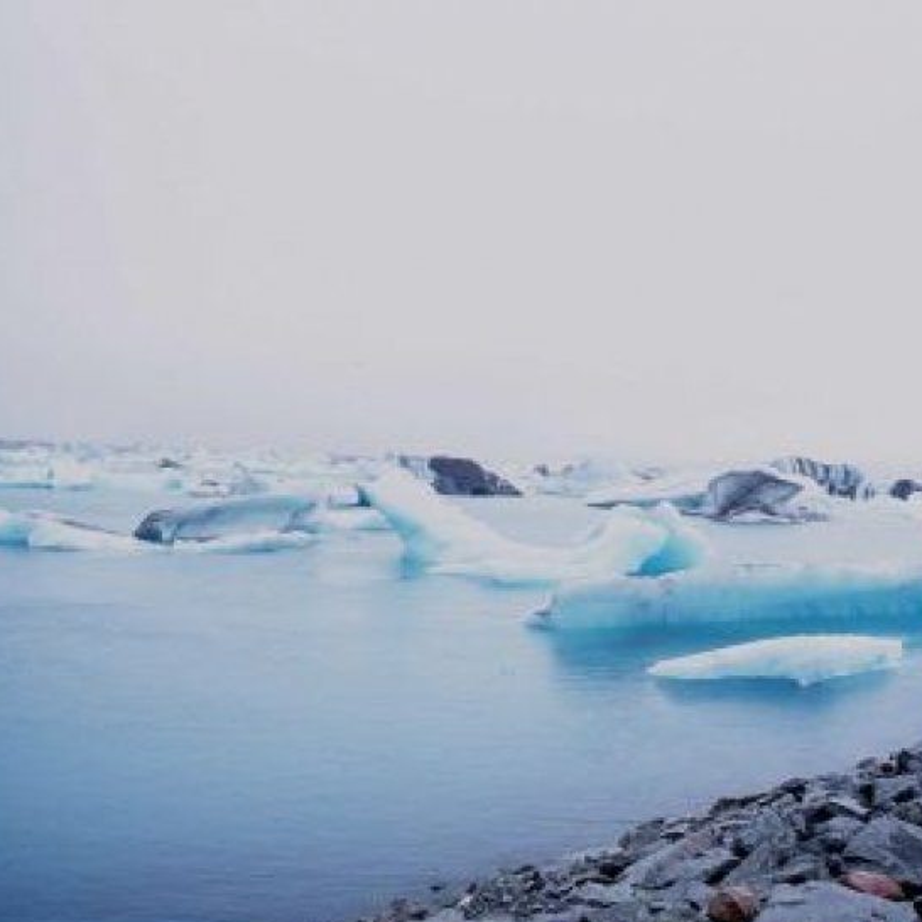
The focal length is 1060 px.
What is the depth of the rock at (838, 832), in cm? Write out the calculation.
Endpoints: (854, 817), (824, 850)
True size ~ 11.7 cm
Apparent size = sqrt((854 - 824)**2 + (850 - 817)**2) = 45 px
Depth = focal length * true size / apparent size = 1060 * 11.7 / 45 = 275.6 cm
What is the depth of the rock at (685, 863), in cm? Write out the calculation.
Endpoints: (628, 885), (728, 845)
True size ~ 29.0 cm
Apparent size = sqrt((728 - 628)**2 + (885 - 845)**2) = 108 px
Depth = focal length * true size / apparent size = 1060 * 29.0 / 108 = 284.6 cm
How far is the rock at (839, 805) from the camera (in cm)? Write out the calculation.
Endpoints: (816, 802), (869, 810)
True size ~ 15.5 cm
Apparent size = sqrt((869 - 816)**2 + (810 - 802)**2) = 54 px
Depth = focal length * true size / apparent size = 1060 * 15.5 / 54 = 304.3 cm
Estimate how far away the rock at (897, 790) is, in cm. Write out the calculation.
Endpoints: (873, 792), (920, 784)
True size ~ 15.4 cm
Apparent size = sqrt((920 - 873)**2 + (792 - 784)**2) = 48 px
Depth = focal length * true size / apparent size = 1060 * 15.4 / 48 = 340.1 cm
